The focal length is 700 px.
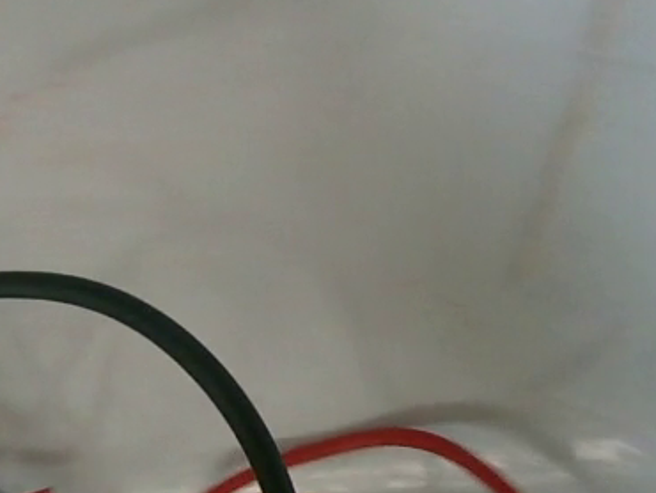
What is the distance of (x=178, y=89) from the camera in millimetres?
121

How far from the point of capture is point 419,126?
111mm

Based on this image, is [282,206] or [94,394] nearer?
[282,206]

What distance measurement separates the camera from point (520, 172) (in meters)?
0.108

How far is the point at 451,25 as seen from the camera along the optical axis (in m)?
0.106

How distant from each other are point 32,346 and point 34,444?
0.024m

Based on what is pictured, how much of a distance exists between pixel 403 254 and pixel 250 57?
0.135 ft

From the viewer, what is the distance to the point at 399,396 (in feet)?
0.398

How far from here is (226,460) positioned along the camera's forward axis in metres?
0.135

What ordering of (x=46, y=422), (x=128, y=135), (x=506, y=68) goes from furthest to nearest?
1. (x=46, y=422)
2. (x=128, y=135)
3. (x=506, y=68)

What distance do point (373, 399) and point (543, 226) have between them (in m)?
0.042

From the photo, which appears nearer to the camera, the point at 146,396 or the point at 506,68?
the point at 506,68

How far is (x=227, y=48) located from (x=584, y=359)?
77 mm

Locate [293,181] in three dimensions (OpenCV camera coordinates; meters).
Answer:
(-0.006, -0.011, 0.119)

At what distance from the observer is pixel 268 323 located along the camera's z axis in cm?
12.6

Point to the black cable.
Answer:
[80, 288]

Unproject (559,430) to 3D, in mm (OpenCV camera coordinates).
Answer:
(38, 30, 115)

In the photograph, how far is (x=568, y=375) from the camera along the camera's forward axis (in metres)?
0.112
